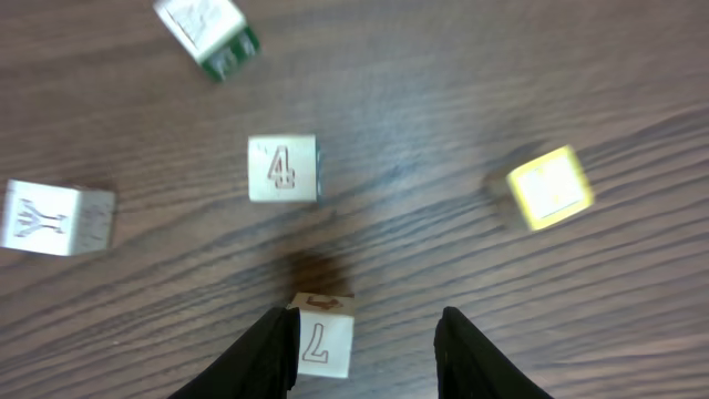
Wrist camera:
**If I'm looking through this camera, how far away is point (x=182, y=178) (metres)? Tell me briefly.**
Estimated at 0.192 meters.

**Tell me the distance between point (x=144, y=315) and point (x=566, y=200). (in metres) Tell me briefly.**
Around 0.220 meters.

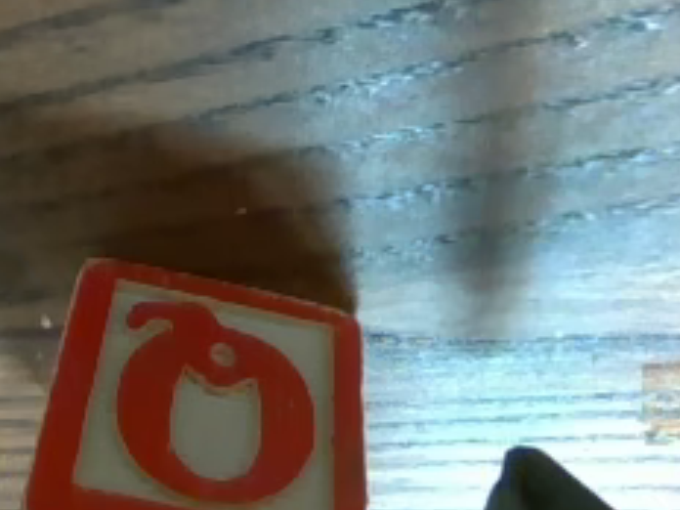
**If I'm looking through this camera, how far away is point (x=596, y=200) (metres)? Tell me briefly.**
Estimated at 0.090 meters.

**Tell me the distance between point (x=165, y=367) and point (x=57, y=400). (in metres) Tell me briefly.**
Around 0.011 meters.

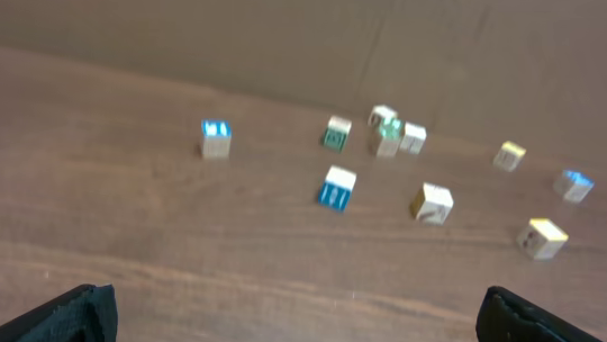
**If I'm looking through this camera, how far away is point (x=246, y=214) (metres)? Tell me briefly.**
Estimated at 0.348 meters.

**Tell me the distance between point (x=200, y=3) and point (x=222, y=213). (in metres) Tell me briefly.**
Around 0.345 meters.

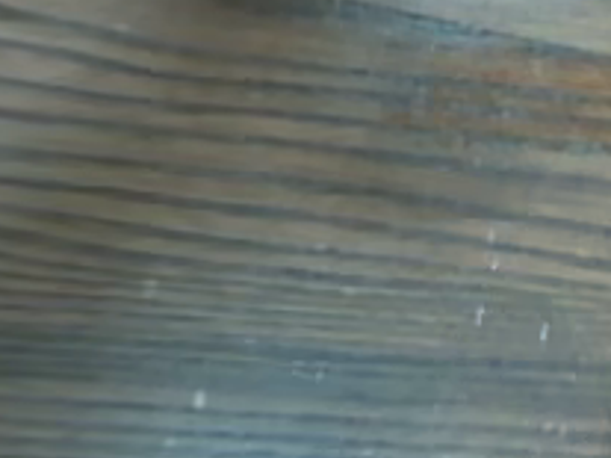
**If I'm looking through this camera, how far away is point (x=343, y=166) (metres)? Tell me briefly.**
Estimated at 0.168 meters.

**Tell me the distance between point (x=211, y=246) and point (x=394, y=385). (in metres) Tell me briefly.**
Around 0.042 meters.

